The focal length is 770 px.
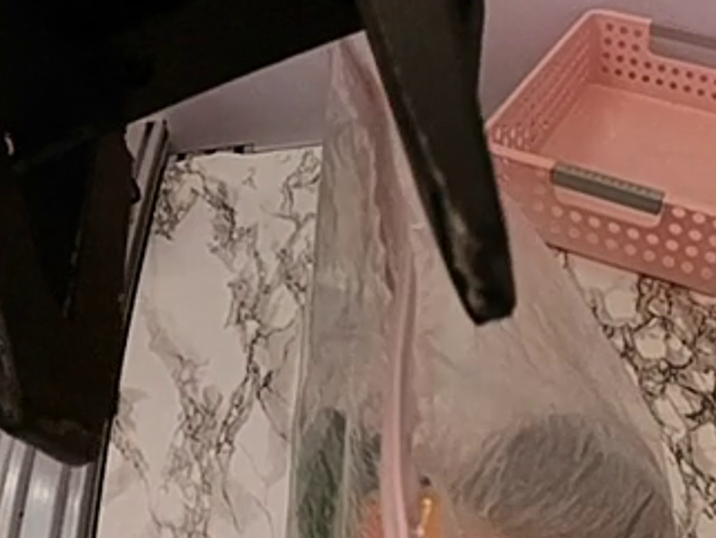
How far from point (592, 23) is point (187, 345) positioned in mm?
491

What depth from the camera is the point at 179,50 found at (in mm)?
124

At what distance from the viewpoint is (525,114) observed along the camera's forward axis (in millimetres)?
613

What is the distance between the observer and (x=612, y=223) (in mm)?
524

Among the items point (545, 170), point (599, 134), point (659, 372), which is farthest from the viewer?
point (599, 134)

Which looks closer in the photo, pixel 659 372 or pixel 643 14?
pixel 659 372

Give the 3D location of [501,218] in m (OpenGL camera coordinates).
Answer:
(0.012, 0.004, -0.064)

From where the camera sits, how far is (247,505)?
431mm

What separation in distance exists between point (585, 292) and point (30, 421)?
20.09 inches

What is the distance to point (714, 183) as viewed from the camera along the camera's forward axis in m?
0.614

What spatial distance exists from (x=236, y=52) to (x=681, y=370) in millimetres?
431

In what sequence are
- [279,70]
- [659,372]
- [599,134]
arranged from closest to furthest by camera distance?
1. [659,372]
2. [599,134]
3. [279,70]

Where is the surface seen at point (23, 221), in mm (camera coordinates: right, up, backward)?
(-35, 5, -76)

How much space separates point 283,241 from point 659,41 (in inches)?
16.31

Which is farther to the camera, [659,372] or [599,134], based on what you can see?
[599,134]

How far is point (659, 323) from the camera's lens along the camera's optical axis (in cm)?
50.6

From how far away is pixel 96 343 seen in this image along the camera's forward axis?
0.274ft

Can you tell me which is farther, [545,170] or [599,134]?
[599,134]

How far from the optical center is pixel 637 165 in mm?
645

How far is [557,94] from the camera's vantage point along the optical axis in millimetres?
671

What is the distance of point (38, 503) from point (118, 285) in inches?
16.07

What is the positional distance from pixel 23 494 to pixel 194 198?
1.010ft

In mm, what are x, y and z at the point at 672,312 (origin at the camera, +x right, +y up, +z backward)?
(222, -32, -512)
